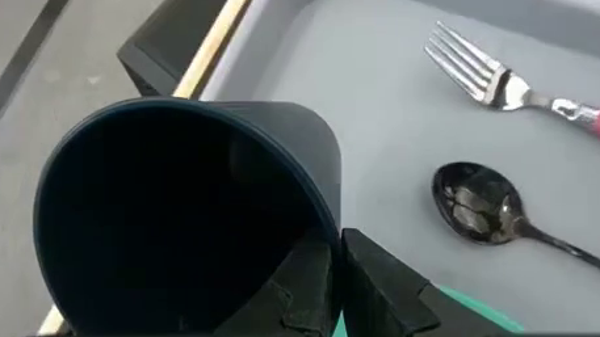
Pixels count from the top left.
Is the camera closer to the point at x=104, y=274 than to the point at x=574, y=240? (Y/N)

Y.

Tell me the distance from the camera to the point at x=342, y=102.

260 millimeters.

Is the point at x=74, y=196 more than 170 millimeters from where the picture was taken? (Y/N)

N.

